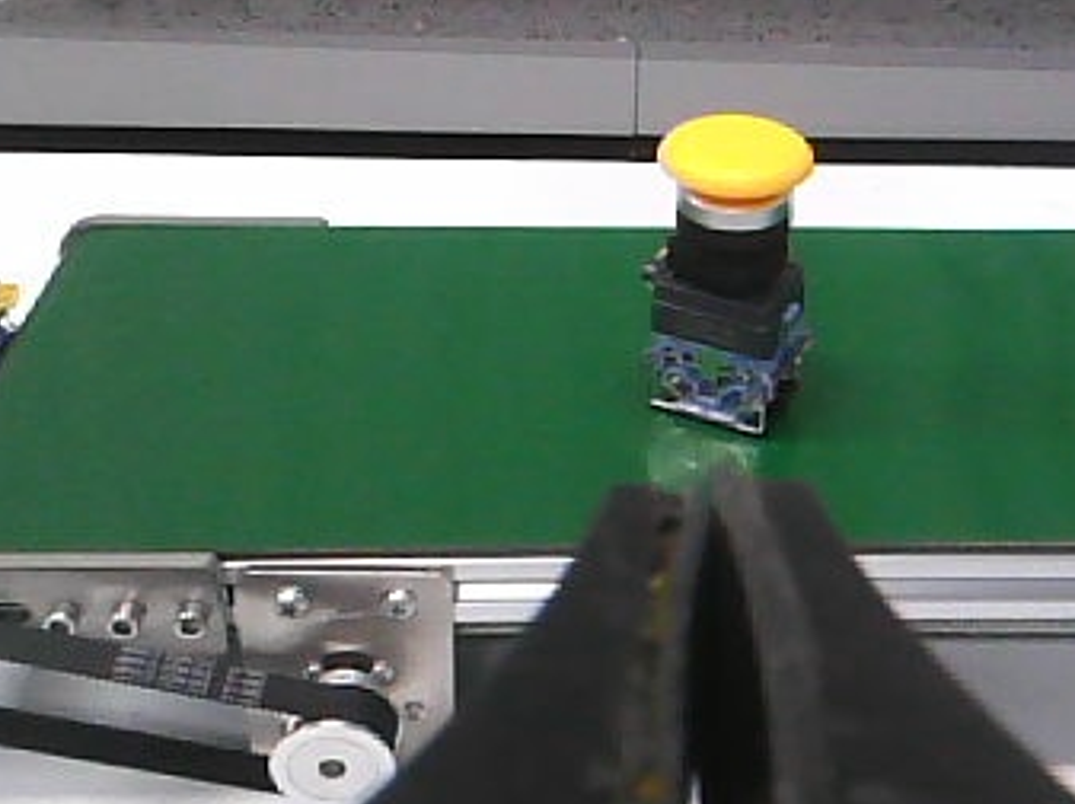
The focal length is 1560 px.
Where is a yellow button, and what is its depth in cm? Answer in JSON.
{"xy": [741, 161], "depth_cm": 37.5}
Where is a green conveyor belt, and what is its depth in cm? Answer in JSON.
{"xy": [231, 390], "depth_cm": 41.0}
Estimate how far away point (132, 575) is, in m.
0.352
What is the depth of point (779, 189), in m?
0.370
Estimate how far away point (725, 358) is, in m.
0.392
